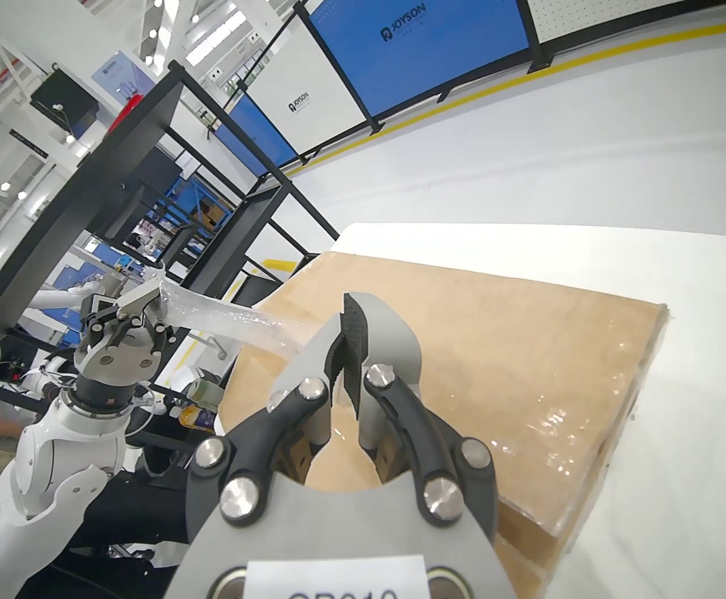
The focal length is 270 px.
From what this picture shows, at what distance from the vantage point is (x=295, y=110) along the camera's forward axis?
2.548 metres

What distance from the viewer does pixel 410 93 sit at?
1.960 m

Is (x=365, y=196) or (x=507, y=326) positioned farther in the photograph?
(x=365, y=196)

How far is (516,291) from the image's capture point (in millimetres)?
166

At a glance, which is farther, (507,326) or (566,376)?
(507,326)

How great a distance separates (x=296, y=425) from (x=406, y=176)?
6.356 ft

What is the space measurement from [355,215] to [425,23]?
48.80 inches

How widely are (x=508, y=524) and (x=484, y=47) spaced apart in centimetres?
226.9

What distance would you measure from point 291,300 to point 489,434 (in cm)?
23.1

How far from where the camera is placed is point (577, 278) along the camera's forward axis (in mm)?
295

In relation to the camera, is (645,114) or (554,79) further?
(554,79)

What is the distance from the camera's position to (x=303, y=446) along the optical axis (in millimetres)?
79

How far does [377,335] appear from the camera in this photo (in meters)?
0.095

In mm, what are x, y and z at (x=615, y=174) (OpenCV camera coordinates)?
(960, -453, 953)

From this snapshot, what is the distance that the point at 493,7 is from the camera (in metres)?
1.355

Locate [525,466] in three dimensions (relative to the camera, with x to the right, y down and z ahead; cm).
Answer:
(6.6, 6.7, 10.5)

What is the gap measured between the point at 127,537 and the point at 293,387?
0.895 metres

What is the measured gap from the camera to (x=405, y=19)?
1.569 m

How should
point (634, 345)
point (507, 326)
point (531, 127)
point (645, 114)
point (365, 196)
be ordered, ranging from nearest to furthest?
1. point (634, 345)
2. point (507, 326)
3. point (645, 114)
4. point (531, 127)
5. point (365, 196)

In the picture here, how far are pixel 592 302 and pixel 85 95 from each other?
4.266 m

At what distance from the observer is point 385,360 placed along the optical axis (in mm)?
92

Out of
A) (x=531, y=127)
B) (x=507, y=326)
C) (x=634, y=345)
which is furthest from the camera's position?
(x=531, y=127)

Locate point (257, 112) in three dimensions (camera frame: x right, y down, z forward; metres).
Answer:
(-1.056, -1.912, 2.780)
